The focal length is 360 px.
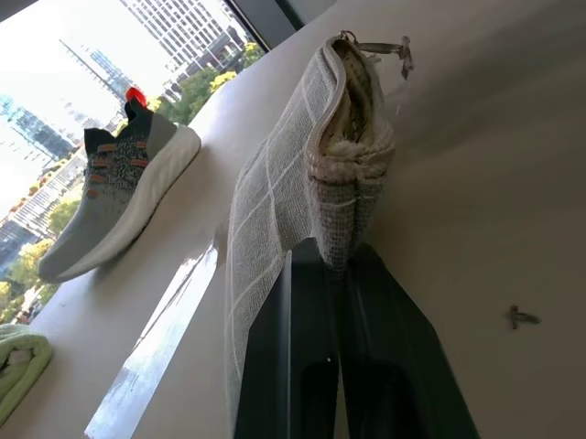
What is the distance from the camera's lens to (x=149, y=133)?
0.461 m

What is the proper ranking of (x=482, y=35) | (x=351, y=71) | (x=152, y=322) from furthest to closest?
(x=152, y=322) → (x=482, y=35) → (x=351, y=71)

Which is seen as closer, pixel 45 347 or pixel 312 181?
pixel 312 181

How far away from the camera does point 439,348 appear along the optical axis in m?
0.062

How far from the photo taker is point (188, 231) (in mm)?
346

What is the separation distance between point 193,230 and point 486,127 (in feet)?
0.836

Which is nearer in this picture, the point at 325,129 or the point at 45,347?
the point at 325,129

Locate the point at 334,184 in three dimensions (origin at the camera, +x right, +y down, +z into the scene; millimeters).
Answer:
(8, -7, 66)

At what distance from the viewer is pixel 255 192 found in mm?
158

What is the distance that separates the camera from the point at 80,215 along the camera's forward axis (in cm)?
40.5

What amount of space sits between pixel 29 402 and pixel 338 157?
394mm

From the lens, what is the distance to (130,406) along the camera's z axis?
21.8cm

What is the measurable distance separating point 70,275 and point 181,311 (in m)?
0.226

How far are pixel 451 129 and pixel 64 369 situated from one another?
36.5cm

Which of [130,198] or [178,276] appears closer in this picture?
[178,276]

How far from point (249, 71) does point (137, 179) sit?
1.256 ft

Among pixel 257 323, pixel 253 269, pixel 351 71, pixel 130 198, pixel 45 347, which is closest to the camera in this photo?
pixel 257 323

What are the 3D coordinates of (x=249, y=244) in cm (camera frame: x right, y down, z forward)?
(-1.7, 0.9, 14.7)

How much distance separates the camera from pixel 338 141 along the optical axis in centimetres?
7.2

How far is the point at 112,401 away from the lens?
23.6 centimetres

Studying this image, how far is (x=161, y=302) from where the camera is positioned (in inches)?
11.14

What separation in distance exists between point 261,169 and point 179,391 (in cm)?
13.3

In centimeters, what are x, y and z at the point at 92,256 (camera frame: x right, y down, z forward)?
(-22.7, 3.9, 40.7)
